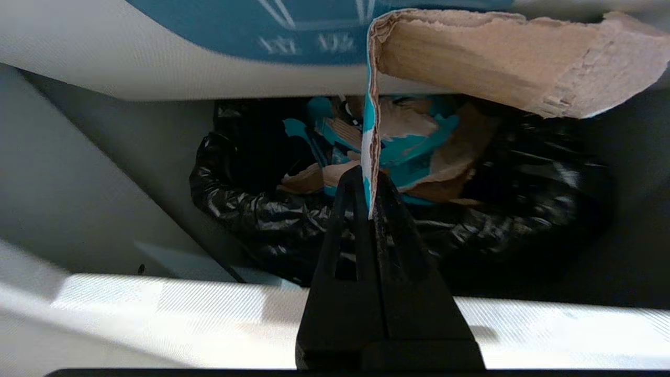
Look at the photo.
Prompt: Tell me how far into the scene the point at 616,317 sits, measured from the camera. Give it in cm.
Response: 13.6 cm

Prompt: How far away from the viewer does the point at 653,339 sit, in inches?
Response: 5.2 in

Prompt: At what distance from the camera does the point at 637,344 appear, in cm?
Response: 13.4 cm

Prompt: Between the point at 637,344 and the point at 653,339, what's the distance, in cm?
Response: 0.6 cm

